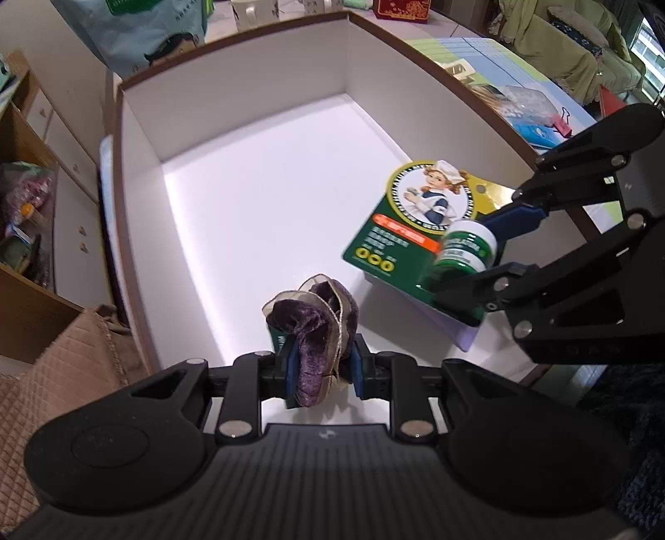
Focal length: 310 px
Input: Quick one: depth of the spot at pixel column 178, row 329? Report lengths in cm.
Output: 16
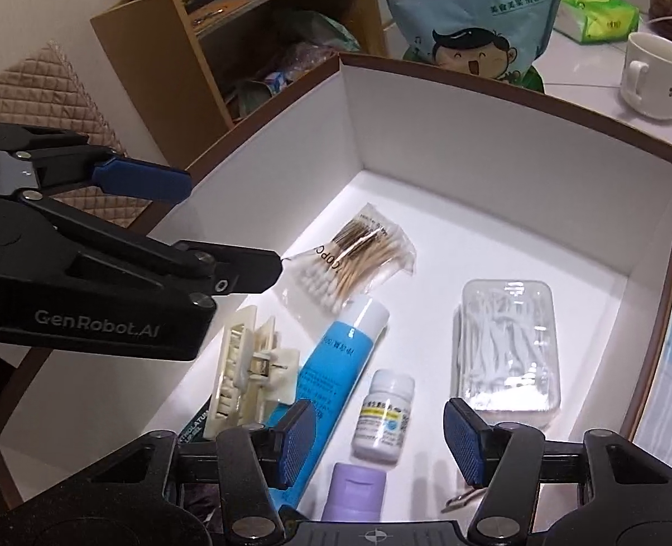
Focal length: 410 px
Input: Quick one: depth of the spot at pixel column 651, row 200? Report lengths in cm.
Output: 20
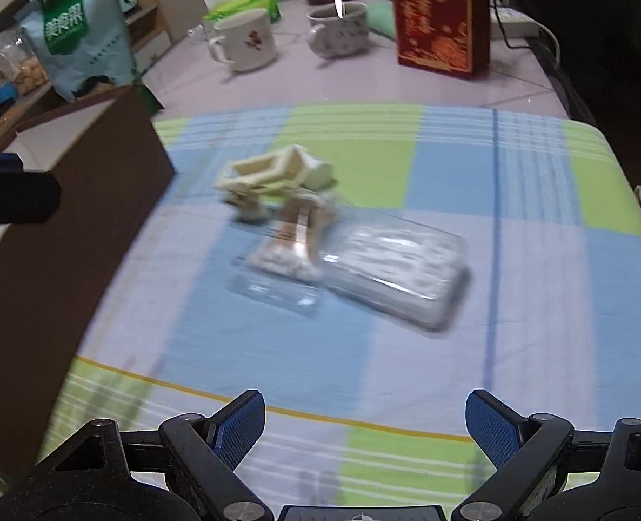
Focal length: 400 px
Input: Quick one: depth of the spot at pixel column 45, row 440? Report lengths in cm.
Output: 25
